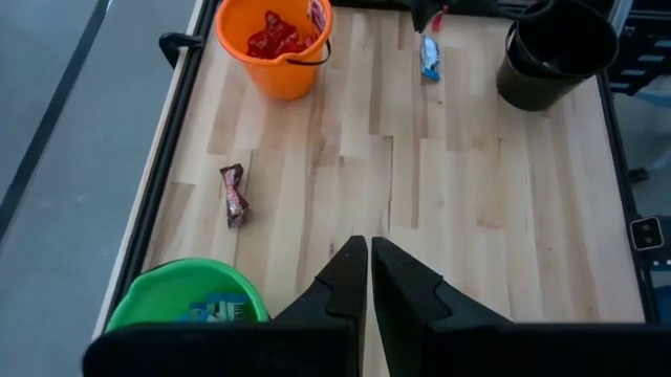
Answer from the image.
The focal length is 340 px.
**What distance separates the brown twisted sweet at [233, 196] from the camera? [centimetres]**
The depth is 50.3 centimetres.

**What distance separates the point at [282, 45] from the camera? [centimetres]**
The depth is 56.7 centimetres.

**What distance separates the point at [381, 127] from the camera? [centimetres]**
The depth is 57.3 centimetres.

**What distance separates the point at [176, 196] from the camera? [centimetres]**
The depth is 53.3 centimetres.

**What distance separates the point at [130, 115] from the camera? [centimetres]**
The depth is 153.6 centimetres.

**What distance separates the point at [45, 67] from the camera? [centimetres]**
The depth is 164.8 centimetres.

